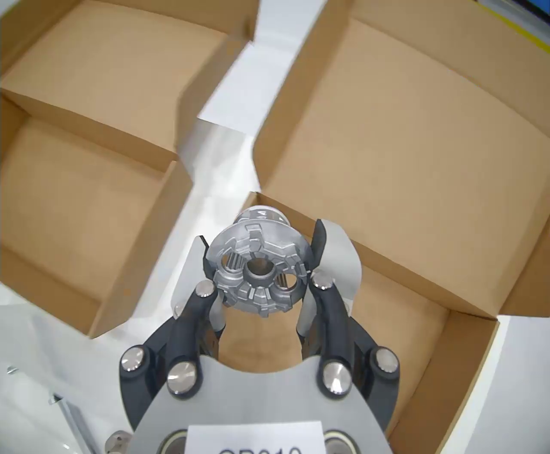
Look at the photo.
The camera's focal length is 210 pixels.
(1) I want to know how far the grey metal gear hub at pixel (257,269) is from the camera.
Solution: Approximately 4.6 inches.
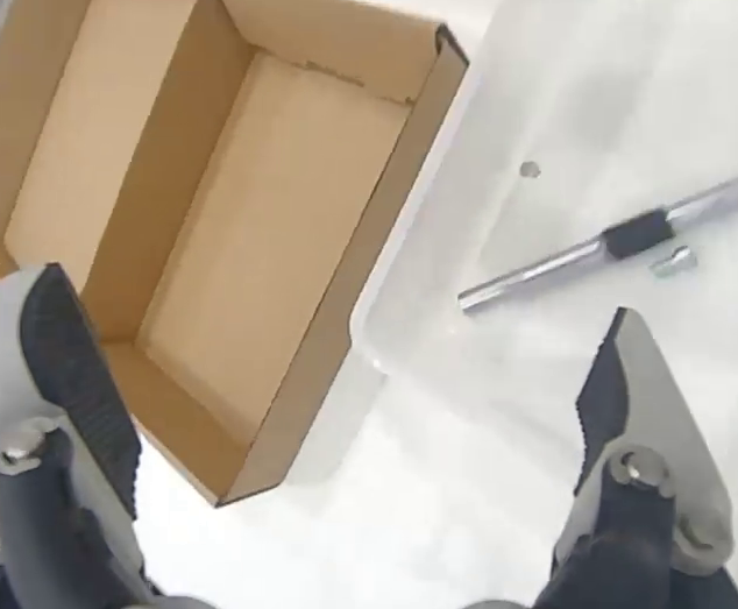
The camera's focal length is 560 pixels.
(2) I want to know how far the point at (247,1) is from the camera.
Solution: Approximately 15.4 inches.
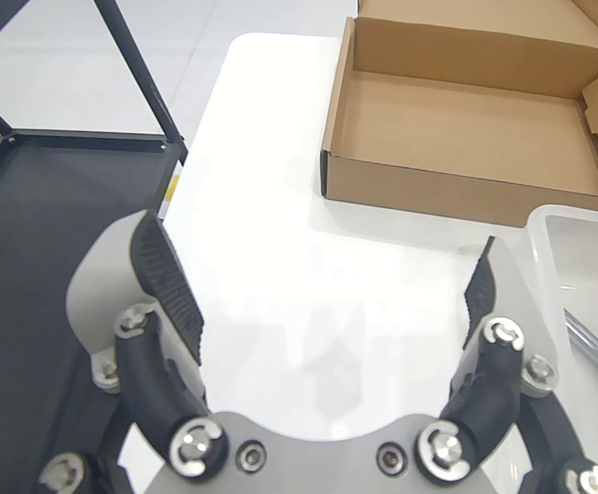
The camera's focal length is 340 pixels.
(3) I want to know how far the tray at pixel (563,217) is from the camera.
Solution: Approximately 9.3 inches.
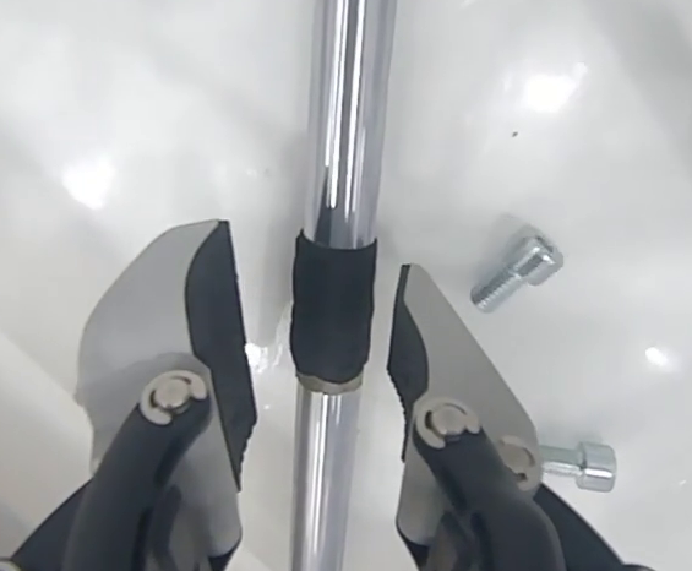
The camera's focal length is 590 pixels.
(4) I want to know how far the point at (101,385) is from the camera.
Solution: Approximately 3.7 inches.
